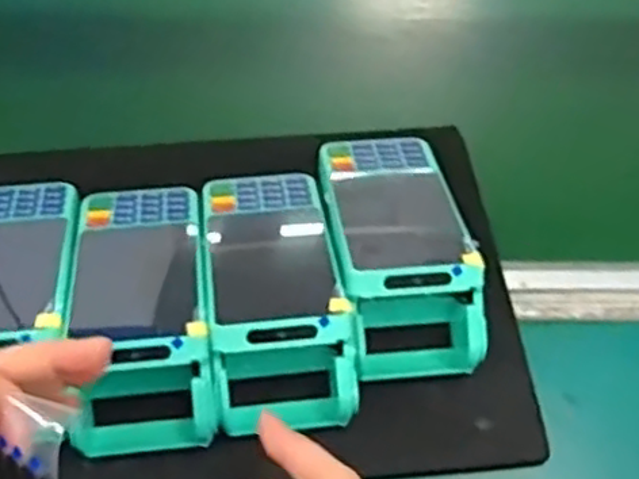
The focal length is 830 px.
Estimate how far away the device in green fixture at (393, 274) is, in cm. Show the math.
Edges: (386, 136), (437, 376)
True size: about 14.6 cm
Size in pixels = sqrt((437 - 386)^2 + (376 - 136)^2) = 245 px
Depth = focal length * true size / size in pixels = 830 * 14.6 / 245 = 49.5 cm
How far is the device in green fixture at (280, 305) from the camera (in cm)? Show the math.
Edges: (272, 174), (296, 429)
True size: about 14.6 cm
Size in pixels = sqrt((296 - 272)^2 + (429 - 174)^2) = 256 px
Depth = focal length * true size / size in pixels = 830 * 14.6 / 256 = 47.3 cm
